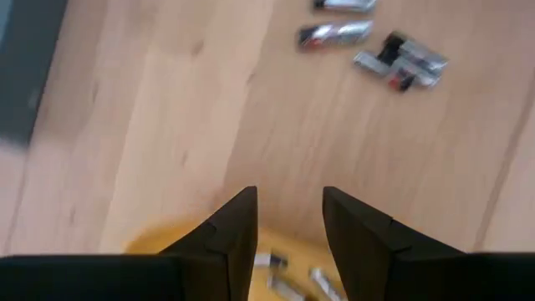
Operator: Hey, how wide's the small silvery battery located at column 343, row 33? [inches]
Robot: Around 0.6 inches across.
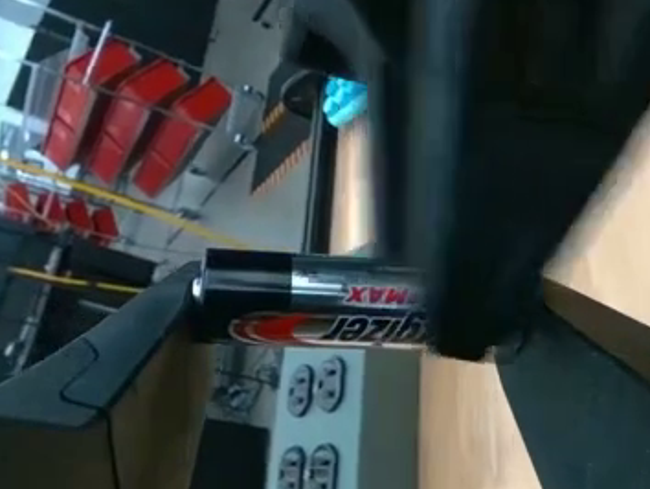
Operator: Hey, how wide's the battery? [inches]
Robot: Around 0.5 inches across.
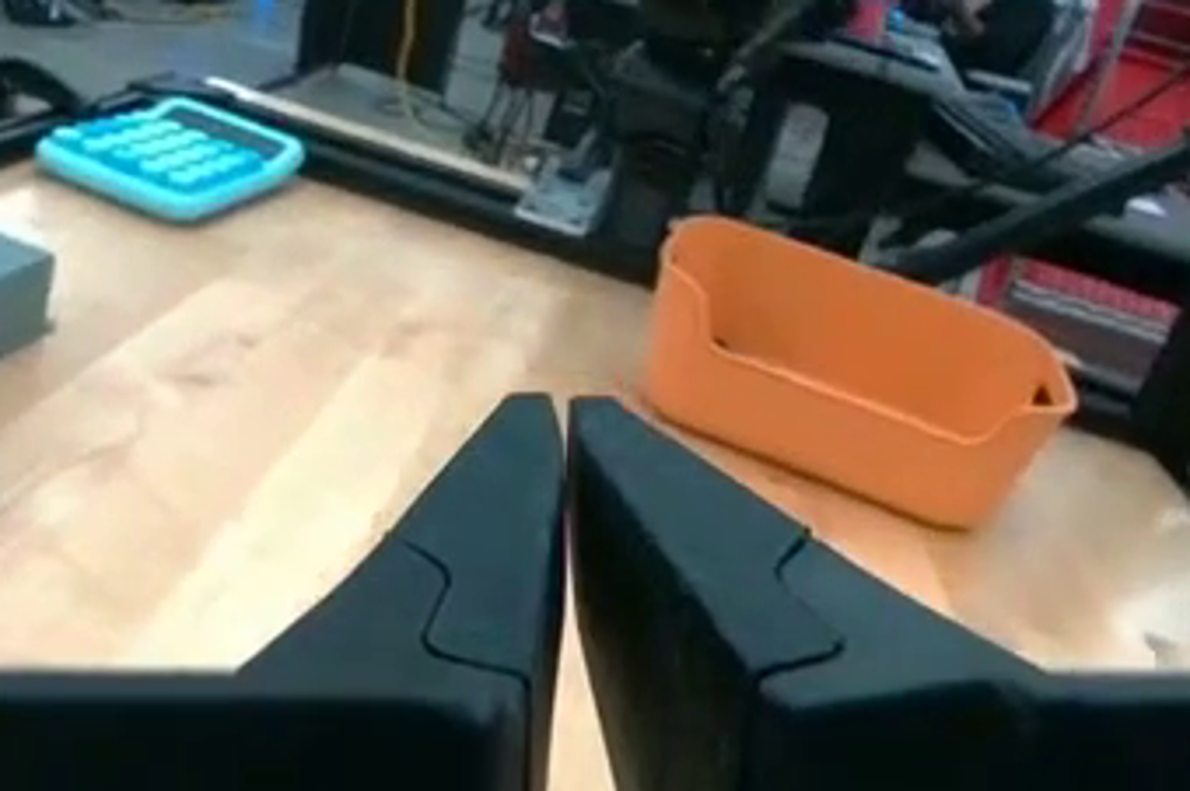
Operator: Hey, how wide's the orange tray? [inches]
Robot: Around 7.5 inches across.
